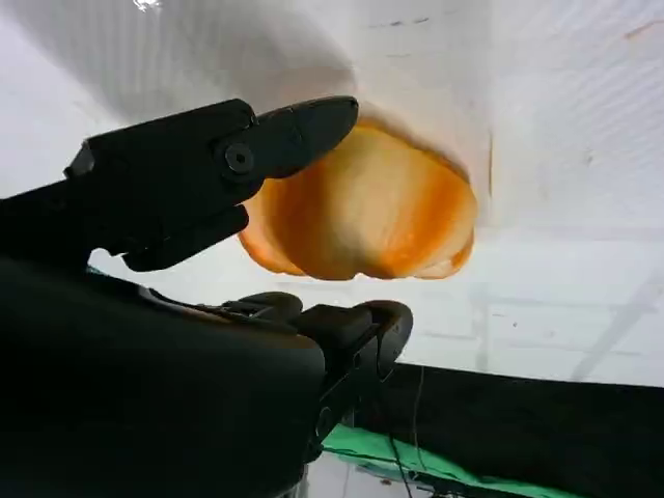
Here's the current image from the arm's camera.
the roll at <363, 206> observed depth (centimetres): 14
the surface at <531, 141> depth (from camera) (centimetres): 14
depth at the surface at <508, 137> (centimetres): 14
